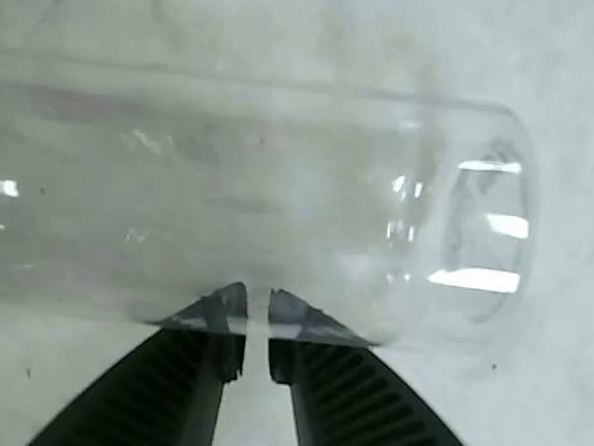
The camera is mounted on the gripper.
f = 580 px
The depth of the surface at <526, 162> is 12 centimeters.
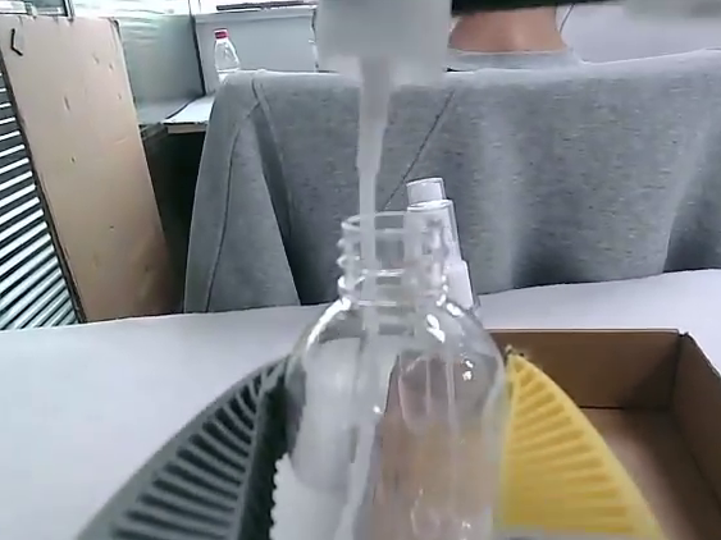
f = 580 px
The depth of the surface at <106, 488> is 32 centimeters.
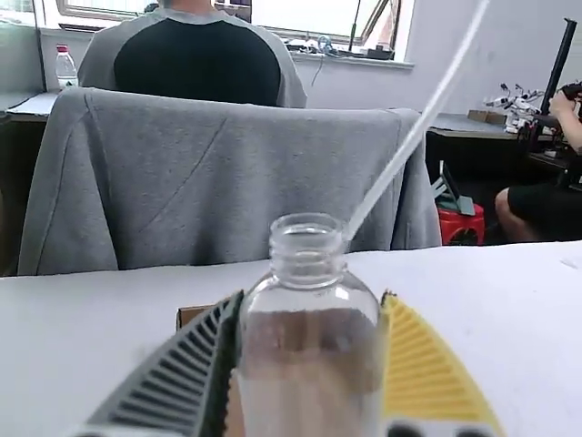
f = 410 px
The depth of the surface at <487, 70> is 253 centimeters.
